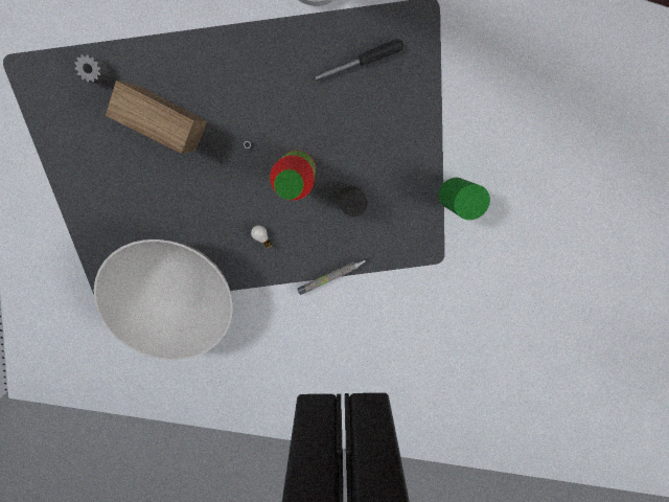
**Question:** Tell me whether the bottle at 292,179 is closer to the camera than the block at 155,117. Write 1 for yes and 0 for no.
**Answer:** 1

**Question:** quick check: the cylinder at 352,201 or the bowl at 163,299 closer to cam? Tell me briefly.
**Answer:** It's the cylinder.

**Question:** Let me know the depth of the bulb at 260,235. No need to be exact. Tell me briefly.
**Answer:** Roughly 520 millimeters from the viewpoint.

